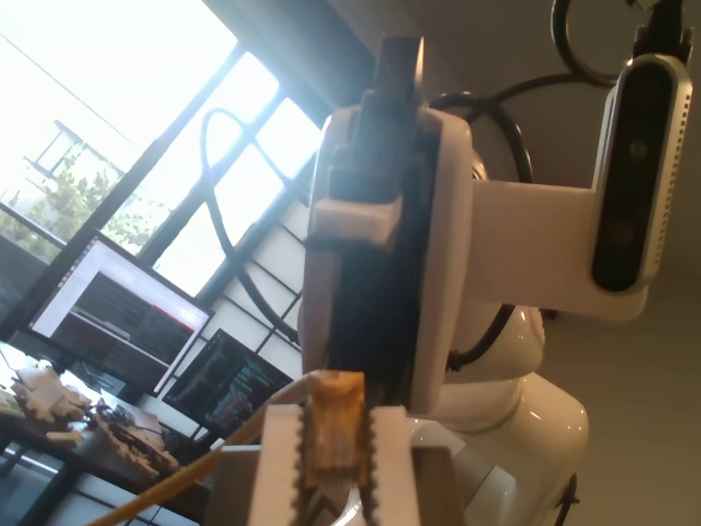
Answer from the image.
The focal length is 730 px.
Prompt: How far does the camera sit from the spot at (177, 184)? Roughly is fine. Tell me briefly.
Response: Roughly 309cm.

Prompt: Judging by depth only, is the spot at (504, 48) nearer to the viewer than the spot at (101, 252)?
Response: no

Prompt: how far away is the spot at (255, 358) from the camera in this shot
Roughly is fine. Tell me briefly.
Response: About 260cm from the camera.

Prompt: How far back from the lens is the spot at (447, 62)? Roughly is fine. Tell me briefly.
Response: 283cm.

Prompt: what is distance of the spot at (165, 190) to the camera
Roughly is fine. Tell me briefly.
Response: Around 306cm.

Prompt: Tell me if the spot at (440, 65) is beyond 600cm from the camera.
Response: no

